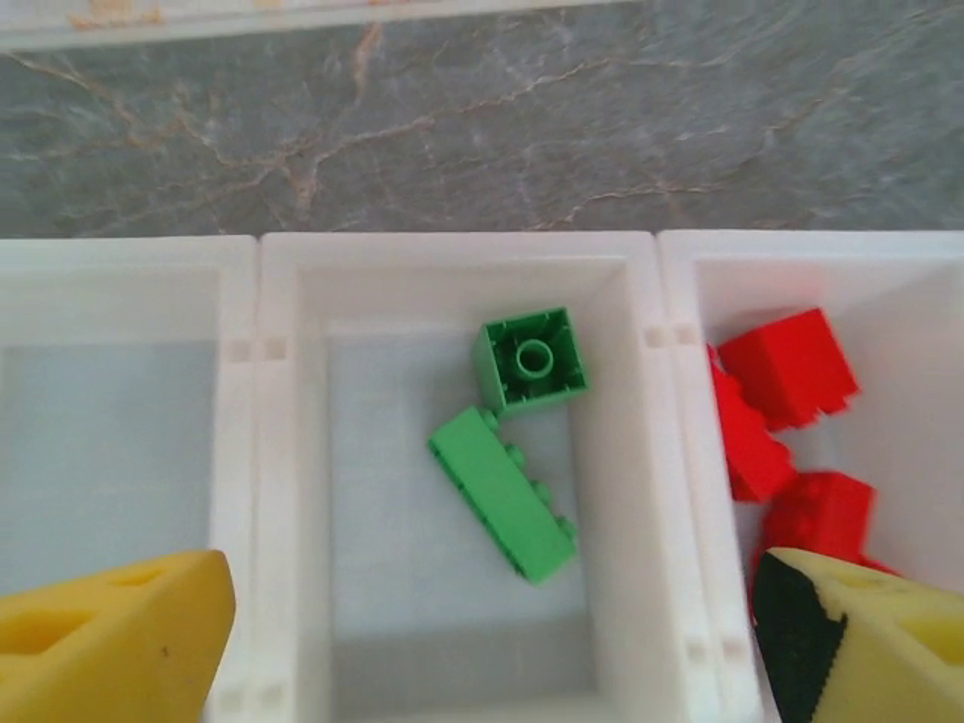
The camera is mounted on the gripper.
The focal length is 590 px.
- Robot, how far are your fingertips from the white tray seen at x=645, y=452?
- Roughly 9.9 centimeters
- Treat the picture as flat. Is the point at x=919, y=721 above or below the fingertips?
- Below
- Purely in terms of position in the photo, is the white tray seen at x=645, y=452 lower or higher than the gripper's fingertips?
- Higher
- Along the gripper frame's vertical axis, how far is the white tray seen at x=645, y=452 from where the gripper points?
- Down 3.0 centimeters
